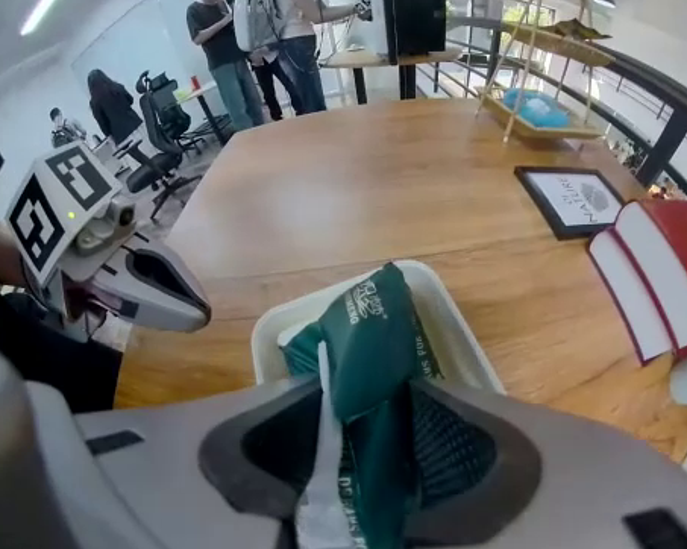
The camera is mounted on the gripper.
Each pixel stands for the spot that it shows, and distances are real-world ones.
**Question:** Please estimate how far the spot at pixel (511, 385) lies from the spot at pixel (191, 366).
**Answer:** The direct distance between the spot at pixel (511, 385) and the spot at pixel (191, 366) works out to 0.352 metres.

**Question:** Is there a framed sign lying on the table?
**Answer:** Yes, there is.

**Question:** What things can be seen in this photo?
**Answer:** Gripper, green packet, white tray, framed sign, books, wooden table, office chair, people

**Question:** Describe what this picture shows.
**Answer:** A gripper holds a green packet over a white tray on a wooden table, with a second gripper to the left and people standing in the background.

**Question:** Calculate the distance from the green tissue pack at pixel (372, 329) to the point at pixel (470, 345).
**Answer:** The segment joining the green tissue pack at pixel (372, 329) and the point at pixel (470, 345) has a length of 0.056 metres.

